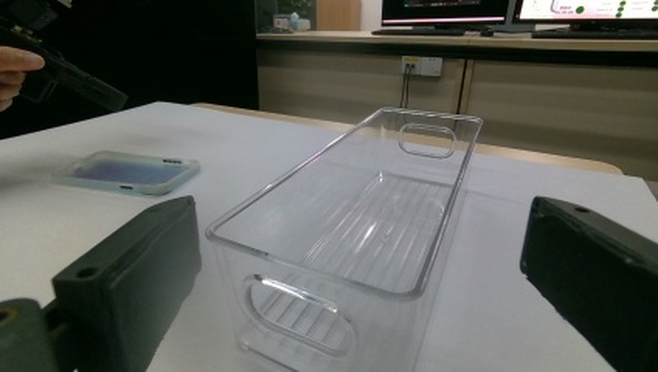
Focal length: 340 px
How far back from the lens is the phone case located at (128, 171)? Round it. 38 cm.
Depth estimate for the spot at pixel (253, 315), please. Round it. 16 cm.
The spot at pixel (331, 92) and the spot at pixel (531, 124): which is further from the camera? The spot at pixel (331, 92).
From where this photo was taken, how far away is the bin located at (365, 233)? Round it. 28 cm.
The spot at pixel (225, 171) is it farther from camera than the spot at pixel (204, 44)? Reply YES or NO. NO.
